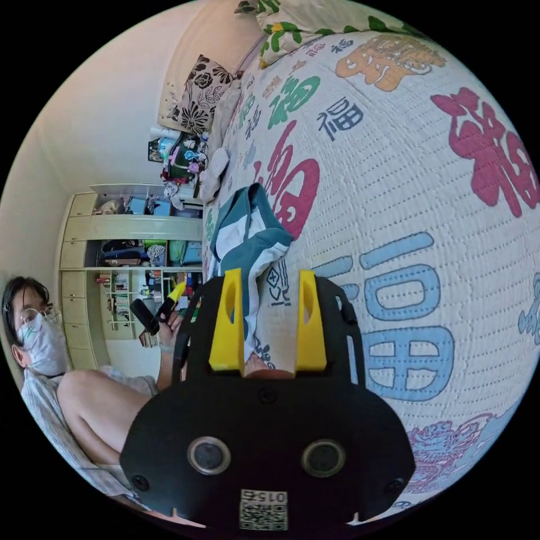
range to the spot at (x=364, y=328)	125 millimeters
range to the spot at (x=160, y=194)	2179 millimeters
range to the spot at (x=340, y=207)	148 millimeters
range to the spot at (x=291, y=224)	213 millimeters
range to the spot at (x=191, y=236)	2438 millimeters
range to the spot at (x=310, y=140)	175 millimeters
